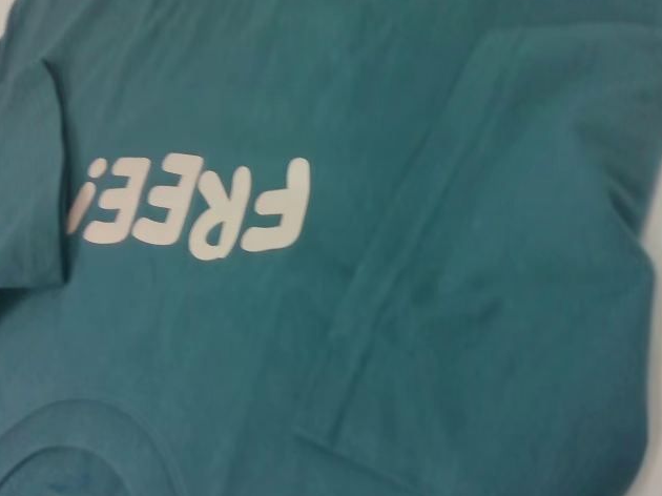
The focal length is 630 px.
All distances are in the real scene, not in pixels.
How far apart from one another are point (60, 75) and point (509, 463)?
15.66 inches

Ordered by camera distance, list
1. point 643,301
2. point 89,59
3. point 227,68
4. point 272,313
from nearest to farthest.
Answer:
point 643,301 → point 272,313 → point 227,68 → point 89,59

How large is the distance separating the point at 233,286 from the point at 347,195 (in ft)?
0.237

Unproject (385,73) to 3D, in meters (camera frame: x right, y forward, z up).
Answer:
(0.026, 0.309, 0.085)

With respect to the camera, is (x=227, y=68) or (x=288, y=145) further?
(x=227, y=68)

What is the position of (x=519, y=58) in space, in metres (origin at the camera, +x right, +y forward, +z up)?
(0.081, 0.274, 0.081)

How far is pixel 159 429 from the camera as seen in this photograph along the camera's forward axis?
0.305 meters

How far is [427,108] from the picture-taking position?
0.289m

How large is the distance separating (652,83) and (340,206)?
5.31 inches

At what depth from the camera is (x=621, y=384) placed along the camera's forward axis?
20.8 centimetres

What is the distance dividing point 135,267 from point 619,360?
24.9 centimetres

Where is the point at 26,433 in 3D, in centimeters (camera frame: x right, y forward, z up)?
(-16.4, 34.8, -10.0)

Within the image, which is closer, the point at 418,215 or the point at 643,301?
the point at 643,301

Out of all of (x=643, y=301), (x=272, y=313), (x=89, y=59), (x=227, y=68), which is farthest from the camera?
(x=89, y=59)

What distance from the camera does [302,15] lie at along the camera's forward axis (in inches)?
13.95

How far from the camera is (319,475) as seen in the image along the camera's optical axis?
25.5cm

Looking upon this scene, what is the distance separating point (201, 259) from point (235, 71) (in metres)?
0.113

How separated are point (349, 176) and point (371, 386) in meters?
0.099

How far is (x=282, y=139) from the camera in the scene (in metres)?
0.330

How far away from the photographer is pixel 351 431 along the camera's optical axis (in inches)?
10.00

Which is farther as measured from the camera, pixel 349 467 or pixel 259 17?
pixel 259 17

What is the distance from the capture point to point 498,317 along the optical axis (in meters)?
0.237

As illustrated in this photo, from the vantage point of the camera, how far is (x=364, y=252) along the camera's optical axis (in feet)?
0.919
